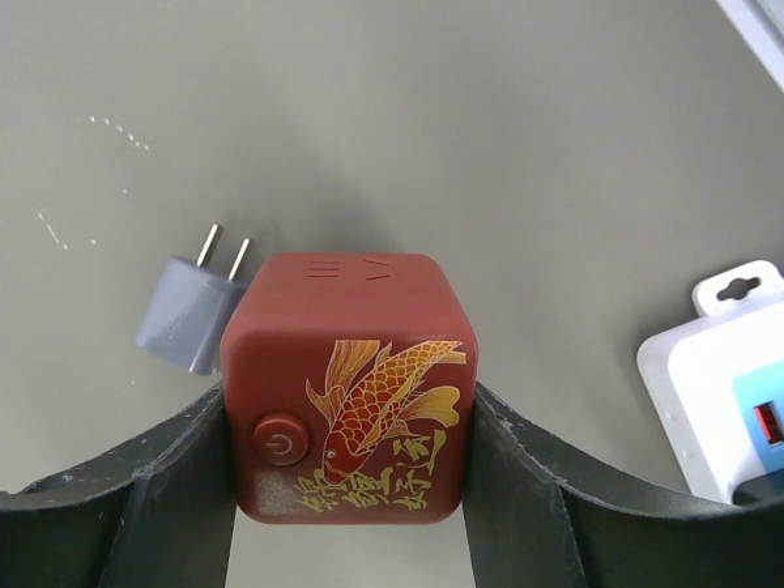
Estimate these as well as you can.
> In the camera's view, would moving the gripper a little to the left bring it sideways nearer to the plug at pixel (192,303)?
yes
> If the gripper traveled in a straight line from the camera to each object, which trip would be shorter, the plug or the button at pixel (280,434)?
the button
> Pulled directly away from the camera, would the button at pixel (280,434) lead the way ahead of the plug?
no
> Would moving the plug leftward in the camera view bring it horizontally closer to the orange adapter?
no
